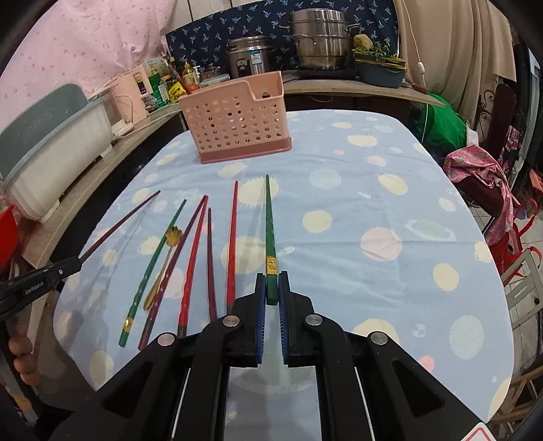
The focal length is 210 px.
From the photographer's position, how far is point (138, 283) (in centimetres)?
22.1

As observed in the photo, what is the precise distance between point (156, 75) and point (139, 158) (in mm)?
456

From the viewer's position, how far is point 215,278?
0.212m

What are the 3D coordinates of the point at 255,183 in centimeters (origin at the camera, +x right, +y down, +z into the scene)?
(-2.6, -6.7, 31.1)

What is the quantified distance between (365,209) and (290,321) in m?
0.206

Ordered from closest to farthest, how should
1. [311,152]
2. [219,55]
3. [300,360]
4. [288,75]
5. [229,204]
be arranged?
[300,360] → [229,204] → [311,152] → [288,75] → [219,55]

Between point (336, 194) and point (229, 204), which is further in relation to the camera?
point (229, 204)

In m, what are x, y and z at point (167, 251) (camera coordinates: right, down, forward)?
(-0.139, 0.031, 0.251)

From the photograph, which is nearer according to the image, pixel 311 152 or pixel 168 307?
pixel 168 307

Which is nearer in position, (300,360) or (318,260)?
(300,360)

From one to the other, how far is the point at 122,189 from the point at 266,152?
64.3 cm

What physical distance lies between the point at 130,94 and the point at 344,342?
3.215 ft

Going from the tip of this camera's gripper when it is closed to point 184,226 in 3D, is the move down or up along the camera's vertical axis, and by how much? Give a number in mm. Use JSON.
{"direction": "up", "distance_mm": 38}

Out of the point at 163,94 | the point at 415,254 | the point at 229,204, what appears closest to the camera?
the point at 415,254

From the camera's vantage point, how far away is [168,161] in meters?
0.444

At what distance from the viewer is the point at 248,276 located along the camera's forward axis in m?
0.209

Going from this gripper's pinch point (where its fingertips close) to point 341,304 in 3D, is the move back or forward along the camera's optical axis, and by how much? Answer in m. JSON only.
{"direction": "forward", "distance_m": 0.043}

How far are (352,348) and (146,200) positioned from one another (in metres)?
0.399

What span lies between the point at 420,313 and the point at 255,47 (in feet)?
3.700

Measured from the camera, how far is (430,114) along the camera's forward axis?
654 millimetres

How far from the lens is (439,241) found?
189mm

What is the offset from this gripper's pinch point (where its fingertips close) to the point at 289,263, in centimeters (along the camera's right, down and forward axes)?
(1.6, -0.1, 8.2)

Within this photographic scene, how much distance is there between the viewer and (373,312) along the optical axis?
160 mm

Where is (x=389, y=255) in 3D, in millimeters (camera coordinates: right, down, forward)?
(121, 28, 193)

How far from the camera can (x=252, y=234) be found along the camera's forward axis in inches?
9.66

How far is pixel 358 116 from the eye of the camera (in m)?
0.459

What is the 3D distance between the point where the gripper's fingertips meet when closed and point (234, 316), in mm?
59
